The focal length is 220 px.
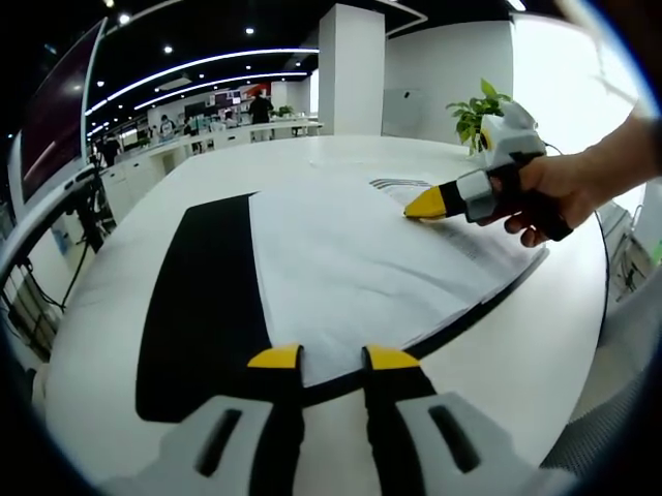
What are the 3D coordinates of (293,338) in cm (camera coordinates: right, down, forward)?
(-2.5, 5.7, 12.7)

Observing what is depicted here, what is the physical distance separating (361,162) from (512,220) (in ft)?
1.28

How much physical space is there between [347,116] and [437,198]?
2807mm

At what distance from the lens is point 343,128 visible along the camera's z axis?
253.6 cm

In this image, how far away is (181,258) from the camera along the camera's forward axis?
19.3cm

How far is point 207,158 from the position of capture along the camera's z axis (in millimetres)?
680

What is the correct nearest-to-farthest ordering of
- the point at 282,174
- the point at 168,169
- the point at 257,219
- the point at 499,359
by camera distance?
the point at 499,359
the point at 257,219
the point at 282,174
the point at 168,169

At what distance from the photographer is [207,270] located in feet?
0.59

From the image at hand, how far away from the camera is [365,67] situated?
2092 millimetres

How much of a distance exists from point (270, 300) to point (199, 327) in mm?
60

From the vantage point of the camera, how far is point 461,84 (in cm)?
178.5

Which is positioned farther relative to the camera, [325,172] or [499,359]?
[325,172]

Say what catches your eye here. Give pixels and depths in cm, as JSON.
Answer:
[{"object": "white pages", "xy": [341, 269], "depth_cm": 17.9}]

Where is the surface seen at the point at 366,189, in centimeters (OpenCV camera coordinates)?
(5.1, -8.9, 31.9)

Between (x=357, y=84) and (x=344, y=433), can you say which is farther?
(x=357, y=84)

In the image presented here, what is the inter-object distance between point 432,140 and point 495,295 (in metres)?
3.09

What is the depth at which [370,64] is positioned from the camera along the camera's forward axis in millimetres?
2078

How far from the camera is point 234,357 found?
11.5cm
